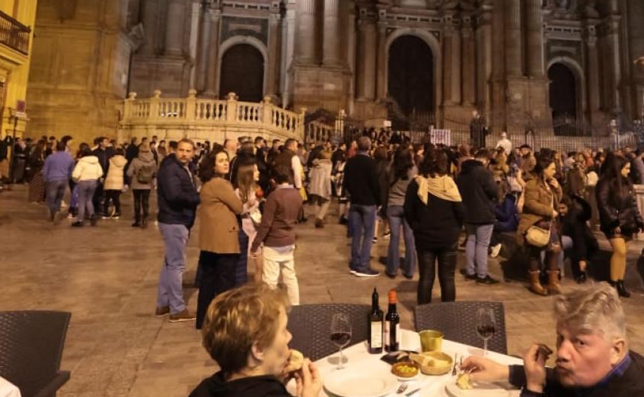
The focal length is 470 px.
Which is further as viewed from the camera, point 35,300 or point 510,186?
point 510,186

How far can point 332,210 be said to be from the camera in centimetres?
1189

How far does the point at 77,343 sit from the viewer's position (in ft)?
13.7

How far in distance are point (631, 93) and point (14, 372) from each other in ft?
93.4

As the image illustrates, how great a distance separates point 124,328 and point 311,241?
4.15m

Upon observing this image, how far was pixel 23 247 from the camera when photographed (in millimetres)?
7965

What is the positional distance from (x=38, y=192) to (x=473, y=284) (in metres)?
10.6

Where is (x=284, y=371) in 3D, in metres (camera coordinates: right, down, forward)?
(-0.14, 0.67, 1.79)

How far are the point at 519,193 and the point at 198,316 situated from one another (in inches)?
217

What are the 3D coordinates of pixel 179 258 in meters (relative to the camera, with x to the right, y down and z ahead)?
(-1.36, 0.60, 4.69)

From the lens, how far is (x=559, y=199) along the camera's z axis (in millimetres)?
5732

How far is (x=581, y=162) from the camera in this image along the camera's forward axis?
895 cm

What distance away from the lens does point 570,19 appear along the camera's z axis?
26.1 meters

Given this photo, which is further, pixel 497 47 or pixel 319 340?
pixel 497 47

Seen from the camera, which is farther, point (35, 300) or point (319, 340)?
point (35, 300)

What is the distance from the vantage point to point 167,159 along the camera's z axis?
4.69 meters

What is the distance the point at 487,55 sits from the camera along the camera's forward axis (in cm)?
2354

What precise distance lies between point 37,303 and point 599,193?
6521 millimetres

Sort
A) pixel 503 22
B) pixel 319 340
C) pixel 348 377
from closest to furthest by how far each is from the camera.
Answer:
pixel 348 377 → pixel 319 340 → pixel 503 22

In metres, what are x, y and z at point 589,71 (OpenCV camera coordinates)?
(15.56, -7.38, 25.84)

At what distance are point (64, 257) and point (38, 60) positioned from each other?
515 inches

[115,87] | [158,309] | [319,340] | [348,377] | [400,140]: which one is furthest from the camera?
[115,87]

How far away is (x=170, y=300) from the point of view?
475 cm
